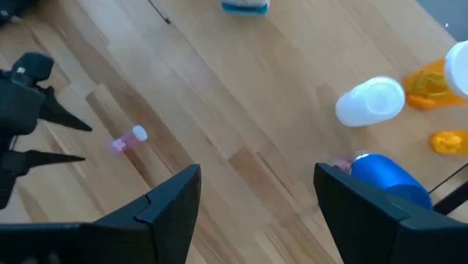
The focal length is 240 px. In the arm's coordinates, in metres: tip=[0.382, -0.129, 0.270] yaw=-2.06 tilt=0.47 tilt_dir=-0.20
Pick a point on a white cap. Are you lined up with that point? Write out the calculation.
White cap: at (455, 69)
Where the gripper would land: (270, 159)
Offset right in the picture ≈ 0.130 m
Offset up in the picture ≈ 0.067 m
Picture right, in the arm's axes = (cos(yaw), sin(yaw)) = (cos(-2.06), sin(-2.06)) = (-0.470, -0.883)
Picture up, in the arm's axes = (-sin(yaw), cos(yaw)) = (0.883, -0.470)
Move = offset right × picture right + offset up × picture up = 0.130 × (-0.470, -0.883) + 0.067 × (0.883, -0.470) = (-0.002, -0.146) m
New position = tip + move = (0.382, -0.129) + (-0.002, -0.146) = (0.380, -0.275) m
Length of the move = √((-0.002)² + (-0.146)²) = 0.146 m
Lined up (within 0.02 m)? 0.146 ≥ 0.02, so no
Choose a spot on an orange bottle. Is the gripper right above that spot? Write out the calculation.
Orange bottle: at (436, 85)
Where the gripper would land: (270, 159)
Offset right in the picture ≈ 0.134 m
Offset up in the picture ≈ 0.063 m
Picture right, in the arm's axes = (cos(yaw), sin(yaw)) = (cos(-2.06), sin(-2.06)) = (-0.470, -0.883)
Picture up, in the arm's axes = (-sin(yaw), cos(yaw)) = (0.883, -0.470)
Move = offset right × picture right + offset up × picture up = 0.134 × (-0.470, -0.883) + 0.063 × (0.883, -0.470) = (-0.007, -0.148) m
New position = tip + move = (0.382, -0.129) + (-0.007, -0.148) = (0.375, -0.277) m
Length of the move = √((-0.007)² + (-0.148)²) = 0.148 m
Lined up (within 0.02 m)? 0.148 ≥ 0.02, so no
